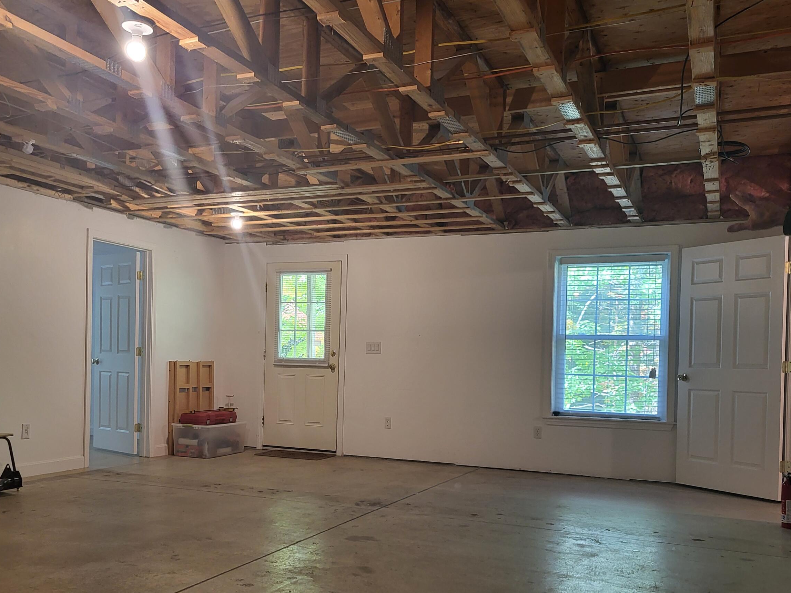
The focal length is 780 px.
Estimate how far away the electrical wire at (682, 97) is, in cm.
365.9
